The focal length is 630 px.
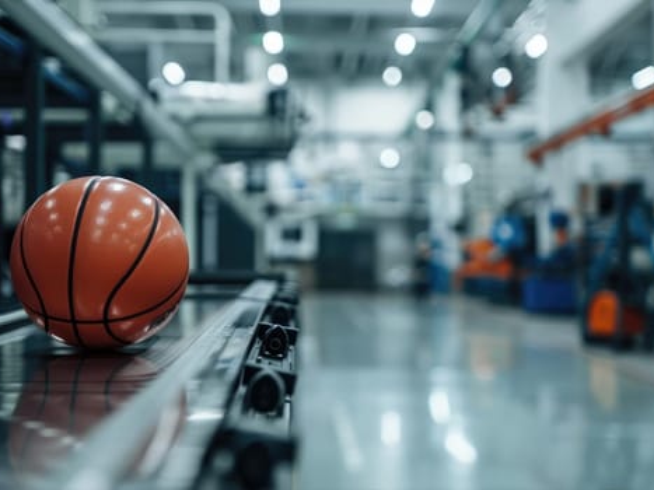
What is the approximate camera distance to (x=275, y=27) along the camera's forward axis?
9.62m

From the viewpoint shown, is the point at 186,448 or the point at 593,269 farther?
the point at 593,269

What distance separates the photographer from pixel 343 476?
10.6 ft

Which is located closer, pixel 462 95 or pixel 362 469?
pixel 362 469

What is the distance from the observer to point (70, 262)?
1.50 meters

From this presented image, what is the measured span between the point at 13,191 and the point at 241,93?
8.78 feet

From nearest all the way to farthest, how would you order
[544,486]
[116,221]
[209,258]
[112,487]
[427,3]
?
[112,487]
[116,221]
[544,486]
[427,3]
[209,258]

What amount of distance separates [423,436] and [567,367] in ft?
9.76

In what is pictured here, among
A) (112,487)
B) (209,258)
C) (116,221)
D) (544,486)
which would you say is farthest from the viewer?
(209,258)

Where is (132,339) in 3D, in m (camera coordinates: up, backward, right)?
(-0.26, -1.71, -0.53)

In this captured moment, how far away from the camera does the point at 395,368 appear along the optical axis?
6.17 meters

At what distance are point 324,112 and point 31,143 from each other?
1633cm

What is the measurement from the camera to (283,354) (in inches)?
50.9

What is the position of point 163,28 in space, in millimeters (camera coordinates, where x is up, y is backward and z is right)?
(4651, -13490, -3525)

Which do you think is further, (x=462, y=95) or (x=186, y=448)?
(x=462, y=95)

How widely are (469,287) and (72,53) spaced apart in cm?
1507

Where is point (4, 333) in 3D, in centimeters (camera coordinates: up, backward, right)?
(-32, -222, -115)

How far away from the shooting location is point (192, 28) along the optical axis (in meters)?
13.7

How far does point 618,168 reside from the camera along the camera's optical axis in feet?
51.6

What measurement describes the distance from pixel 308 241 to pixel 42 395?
18.9 meters

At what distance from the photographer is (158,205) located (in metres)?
1.66

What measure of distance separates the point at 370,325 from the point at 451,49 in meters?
5.54

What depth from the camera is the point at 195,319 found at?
8.03 feet
